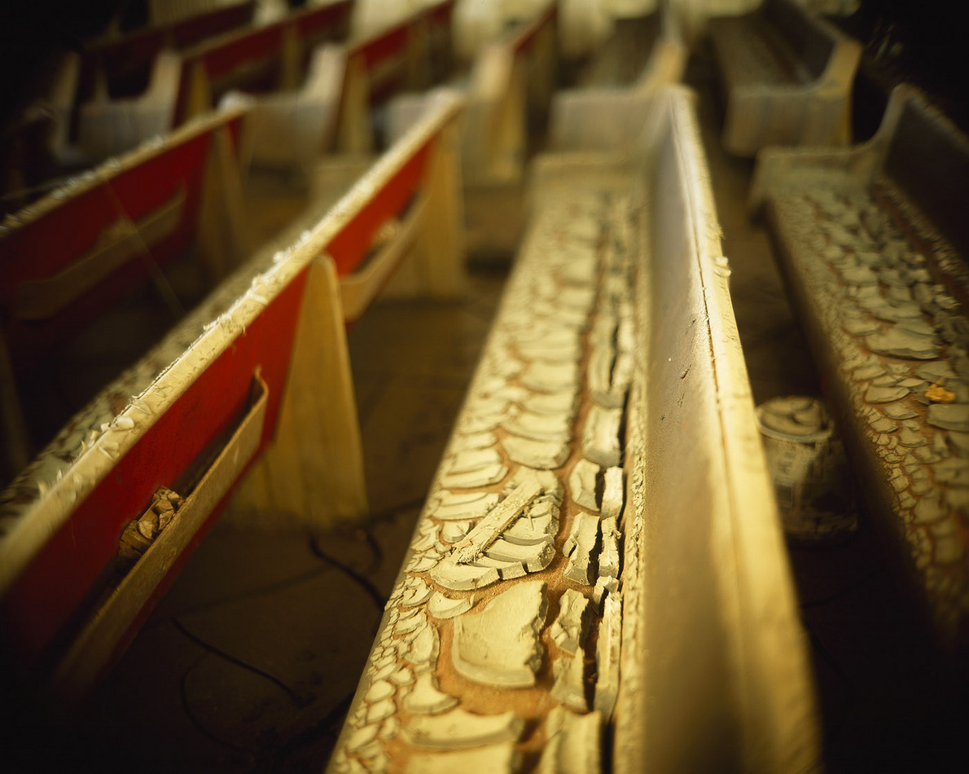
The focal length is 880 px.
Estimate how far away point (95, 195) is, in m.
2.460
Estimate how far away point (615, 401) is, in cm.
207.9
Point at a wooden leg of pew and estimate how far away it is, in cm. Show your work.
Pixel: (312, 425)
Edge pixels: (300, 522), (331, 260)
Apparent size = sqrt((331 - 300)^2 + (522 - 260)^2) = 264 px
Actual size ≈ 68.0 cm
Distance = focal length * actual size / apparent size = 880 * 68.0 / 264 = 226.7 cm
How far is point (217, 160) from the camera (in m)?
3.214
